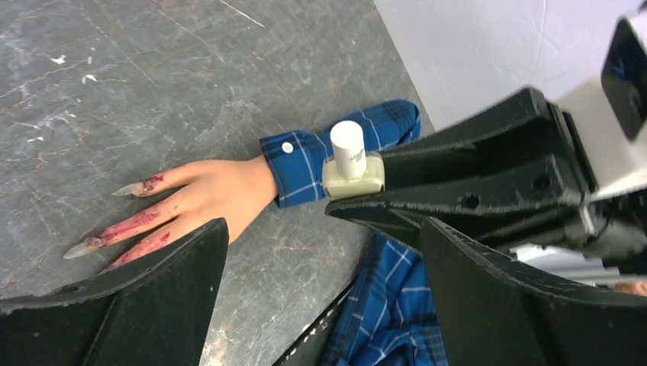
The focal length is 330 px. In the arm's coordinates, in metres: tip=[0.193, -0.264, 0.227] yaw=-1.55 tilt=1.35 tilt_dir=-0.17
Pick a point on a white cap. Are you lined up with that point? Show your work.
White cap: pixel (346, 133)
Where the gripper would land if lowered straight down: (175, 274)
Offset right in the picture ≈ 0.003 m
Offset up in the picture ≈ 0.042 m
Picture right, in the arm's axes = (cos(yaw), sin(yaw)) = (cos(-1.55), sin(-1.55)) = (0.021, -1.000)
Picture up, in the arm's axes = (-sin(yaw), cos(yaw)) = (1.000, 0.021)
Move = offset right × picture right + offset up × picture up = 0.003 × (0.021, -1.000) + 0.042 × (1.000, 0.021) = (0.042, -0.002) m
New position = tip + move = (0.193, -0.264) + (0.042, -0.002) = (0.235, -0.266) m
Distance to move = √(0.042² + (-0.002)²) = 0.042 m
Lined up (within 0.02 m)? 0.042 ≥ 0.02, so no
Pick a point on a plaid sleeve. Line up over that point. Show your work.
Plaid sleeve: pixel (297, 150)
Where the gripper would land if lowered straight down: (175, 274)
Offset right in the picture ≈ 0.094 m
Offset up in the picture ≈ 0.139 m
Picture right, in the arm's axes = (cos(yaw), sin(yaw)) = (cos(-1.55), sin(-1.55)) = (0.021, -1.000)
Picture up, in the arm's axes = (-sin(yaw), cos(yaw)) = (1.000, 0.021)
Move = offset right × picture right + offset up × picture up = 0.094 × (0.021, -1.000) + 0.139 × (1.000, 0.021) = (0.141, -0.091) m
New position = tip + move = (0.193, -0.264) + (0.141, -0.091) = (0.334, -0.355) m
Distance to move = √(0.141² + (-0.091)²) = 0.168 m
Already lined up (within 0.02 m)? 0.168 ≥ 0.02, so no
